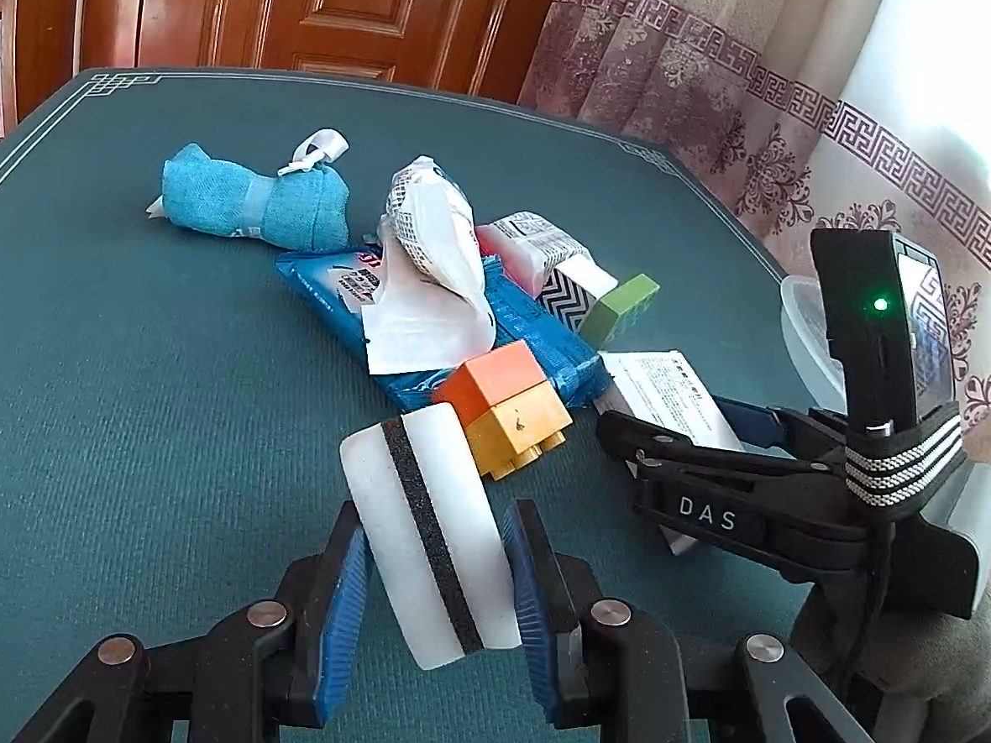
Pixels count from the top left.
Is the orange brick at (507, 371) to the right of the blue cloth at (297, 212) or to the left of it, in the image?
=> Right.
Check this for me: is the white sponge block at (419, 496) narrower than 6 centimetres? Return a boolean.
=> True
Is the orange brick at (507, 371) at a smaller or larger distance from the camera than the white sponge block at (419, 496)? Say closer or farther.
=> Farther.
For the white sponge block at (419, 496) to reach the blue cloth at (297, 212), which depth direction relative to the camera is needed: farther or closer?
=> Farther.
The direction from the blue cloth at (297, 212) to the white sponge block at (419, 496) in the image: down or up?
=> Down.
